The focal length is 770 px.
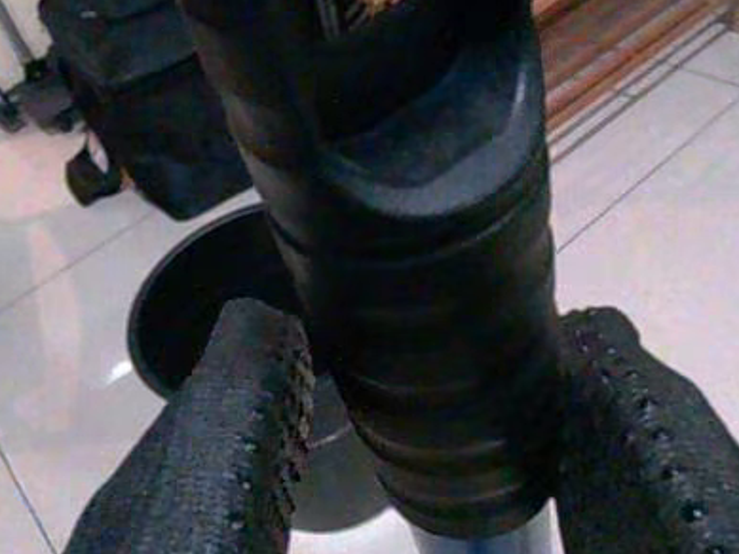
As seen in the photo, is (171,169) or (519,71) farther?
(171,169)

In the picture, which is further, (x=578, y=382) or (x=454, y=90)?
(x=578, y=382)

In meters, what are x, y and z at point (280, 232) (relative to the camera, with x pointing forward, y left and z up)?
(0.068, 0.008, 0.004)

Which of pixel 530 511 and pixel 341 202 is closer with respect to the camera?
pixel 341 202

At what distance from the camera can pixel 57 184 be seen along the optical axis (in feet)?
4.295

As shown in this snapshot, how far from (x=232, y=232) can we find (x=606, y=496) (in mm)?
702

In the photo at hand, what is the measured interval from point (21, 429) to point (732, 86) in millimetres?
1071

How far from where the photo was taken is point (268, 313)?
0.304 feet

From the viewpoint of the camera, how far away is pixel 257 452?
0.069 meters

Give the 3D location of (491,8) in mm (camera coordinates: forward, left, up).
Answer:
(60, -9, 21)

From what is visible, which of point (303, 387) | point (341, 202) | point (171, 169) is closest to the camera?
point (341, 202)

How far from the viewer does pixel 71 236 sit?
1201 millimetres

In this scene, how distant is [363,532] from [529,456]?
2.393ft

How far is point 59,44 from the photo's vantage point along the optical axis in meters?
1.181

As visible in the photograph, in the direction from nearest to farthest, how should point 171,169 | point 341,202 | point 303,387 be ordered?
point 341,202, point 303,387, point 171,169

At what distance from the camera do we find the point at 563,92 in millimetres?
1118

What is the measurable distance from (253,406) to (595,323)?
0.135 feet

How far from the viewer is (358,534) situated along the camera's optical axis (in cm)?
77.5

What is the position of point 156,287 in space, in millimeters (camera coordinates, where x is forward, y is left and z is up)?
(709, 198, -9)

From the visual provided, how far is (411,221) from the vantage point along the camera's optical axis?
0.201ft

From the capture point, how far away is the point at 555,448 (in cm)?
8.8

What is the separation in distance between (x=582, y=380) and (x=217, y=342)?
4.1cm
